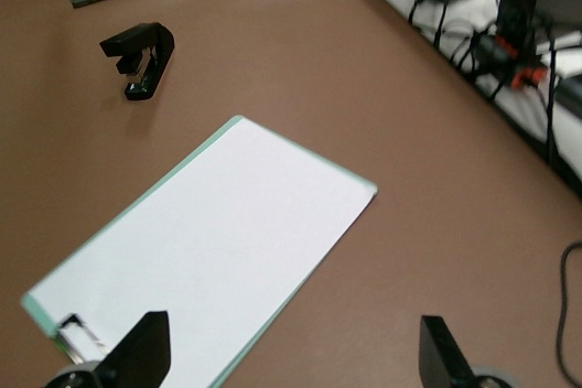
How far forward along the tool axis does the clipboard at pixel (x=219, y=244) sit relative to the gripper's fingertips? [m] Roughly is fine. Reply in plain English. I'd say 0.27 m.
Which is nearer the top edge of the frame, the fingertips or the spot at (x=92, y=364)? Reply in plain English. The fingertips are closer to the top edge than the spot at (x=92, y=364).
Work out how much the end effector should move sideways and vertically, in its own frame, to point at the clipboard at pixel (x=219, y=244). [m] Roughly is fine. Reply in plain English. Go 0.10 m to the left and 0.05 m down.
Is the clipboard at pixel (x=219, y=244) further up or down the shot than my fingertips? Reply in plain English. The clipboard at pixel (x=219, y=244) is further up in the shot.
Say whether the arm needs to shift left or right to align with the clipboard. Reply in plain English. I'd say left.
